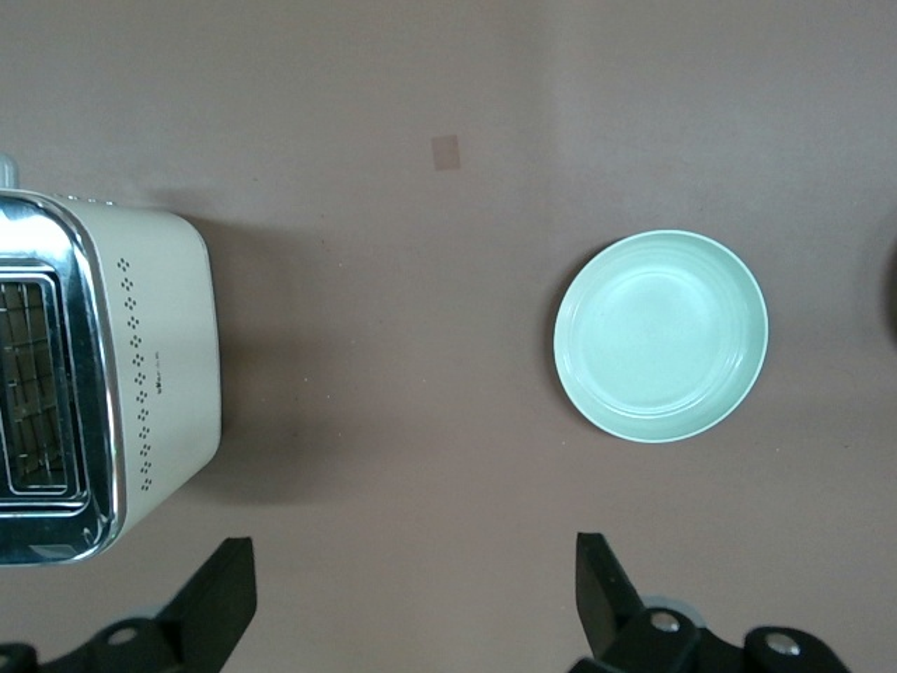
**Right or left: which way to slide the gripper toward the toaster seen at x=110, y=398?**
left

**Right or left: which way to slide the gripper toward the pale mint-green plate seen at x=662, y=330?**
right

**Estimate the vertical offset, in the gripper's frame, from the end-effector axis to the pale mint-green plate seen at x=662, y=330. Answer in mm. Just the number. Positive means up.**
43

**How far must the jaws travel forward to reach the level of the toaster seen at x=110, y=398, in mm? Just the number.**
186

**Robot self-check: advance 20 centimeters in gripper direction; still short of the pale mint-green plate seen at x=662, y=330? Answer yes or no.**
yes

